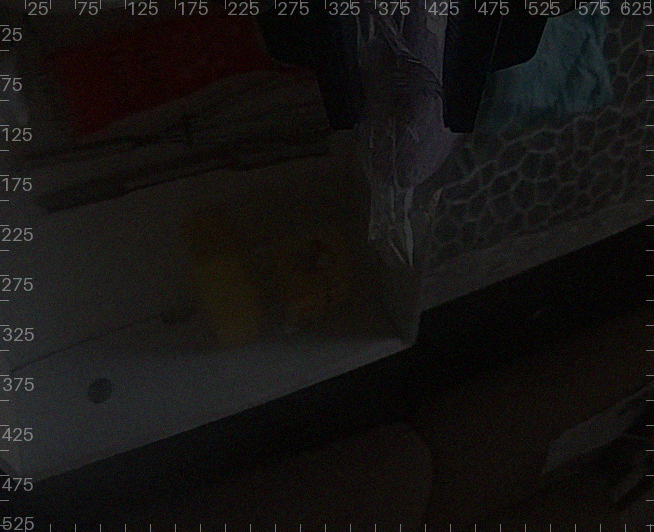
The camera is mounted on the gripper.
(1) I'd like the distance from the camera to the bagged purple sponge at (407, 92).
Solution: 5.0 in
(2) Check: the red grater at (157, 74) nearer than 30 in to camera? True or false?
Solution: true
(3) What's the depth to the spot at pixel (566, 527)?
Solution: 53.7 in
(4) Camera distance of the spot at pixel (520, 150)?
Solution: 19.7 in
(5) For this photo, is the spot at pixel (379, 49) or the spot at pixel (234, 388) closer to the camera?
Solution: the spot at pixel (379, 49)
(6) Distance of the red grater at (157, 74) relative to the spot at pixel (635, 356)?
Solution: 43.2 in
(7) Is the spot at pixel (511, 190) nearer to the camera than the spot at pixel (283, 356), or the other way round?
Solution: the spot at pixel (283, 356)
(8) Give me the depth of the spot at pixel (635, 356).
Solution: 42.7 in
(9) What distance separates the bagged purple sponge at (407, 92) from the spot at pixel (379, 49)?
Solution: 0.5 in
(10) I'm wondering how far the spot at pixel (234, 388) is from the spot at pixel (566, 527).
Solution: 51.8 in
